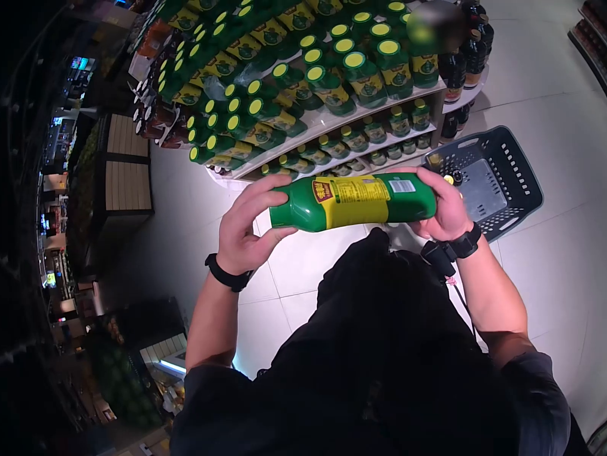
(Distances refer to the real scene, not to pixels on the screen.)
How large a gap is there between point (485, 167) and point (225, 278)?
4.761ft

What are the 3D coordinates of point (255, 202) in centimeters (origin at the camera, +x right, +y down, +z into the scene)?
(-5.3, -2.8, 25.3)

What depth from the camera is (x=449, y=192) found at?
0.275 m

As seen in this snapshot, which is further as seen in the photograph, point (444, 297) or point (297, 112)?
point (297, 112)

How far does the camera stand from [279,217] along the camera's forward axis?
26.9 cm

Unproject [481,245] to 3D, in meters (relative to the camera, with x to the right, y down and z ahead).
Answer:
(0.274, 0.026, 0.284)

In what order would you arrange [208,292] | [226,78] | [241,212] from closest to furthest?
[241,212] < [208,292] < [226,78]

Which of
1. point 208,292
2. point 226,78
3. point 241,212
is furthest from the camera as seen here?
point 226,78

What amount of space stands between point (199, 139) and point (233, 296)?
1.796 ft

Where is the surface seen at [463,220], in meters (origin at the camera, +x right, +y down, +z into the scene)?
(0.232, -0.012, 0.282)

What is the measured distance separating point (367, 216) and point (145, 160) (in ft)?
10.296

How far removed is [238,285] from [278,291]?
4.742 ft

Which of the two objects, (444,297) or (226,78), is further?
(226,78)

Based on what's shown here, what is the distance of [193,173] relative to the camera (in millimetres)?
2004

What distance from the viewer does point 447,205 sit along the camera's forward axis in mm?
282

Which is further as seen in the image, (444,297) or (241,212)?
(444,297)

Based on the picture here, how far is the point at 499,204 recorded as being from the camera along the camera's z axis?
1004 millimetres

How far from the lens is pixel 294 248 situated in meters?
1.623

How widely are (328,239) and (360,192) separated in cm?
122.9

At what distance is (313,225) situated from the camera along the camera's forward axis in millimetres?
269

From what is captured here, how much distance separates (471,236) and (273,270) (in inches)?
61.63

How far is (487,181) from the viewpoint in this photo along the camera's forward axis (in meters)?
1.036

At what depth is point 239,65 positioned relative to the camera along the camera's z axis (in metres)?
0.550
